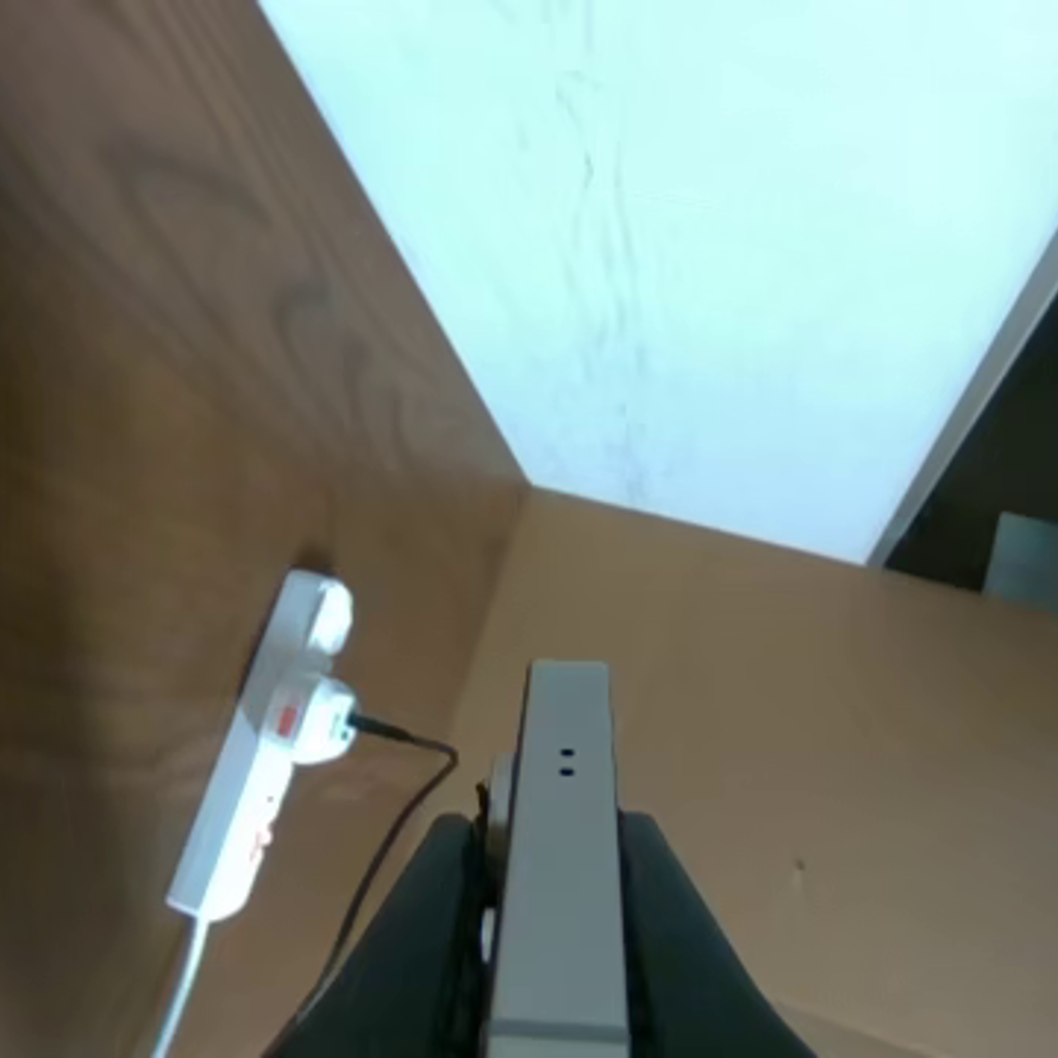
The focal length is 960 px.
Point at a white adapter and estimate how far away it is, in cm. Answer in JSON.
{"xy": [292, 730], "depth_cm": 54.5}
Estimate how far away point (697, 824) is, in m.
0.889
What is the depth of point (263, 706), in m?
0.563
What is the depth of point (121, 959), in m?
0.514
